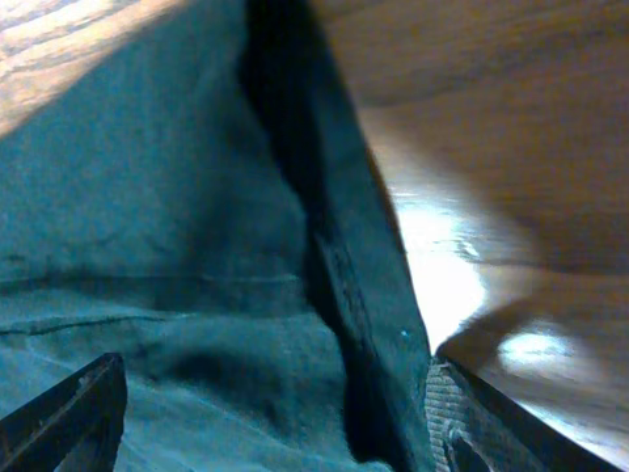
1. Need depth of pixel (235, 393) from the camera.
Close to 5 in.
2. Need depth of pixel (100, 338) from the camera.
Close to 6 in.
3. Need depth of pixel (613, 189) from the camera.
Close to 3 in.
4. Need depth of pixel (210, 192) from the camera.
Close to 4 in.
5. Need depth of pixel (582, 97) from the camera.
Close to 3 in.
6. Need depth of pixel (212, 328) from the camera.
Close to 5 in.
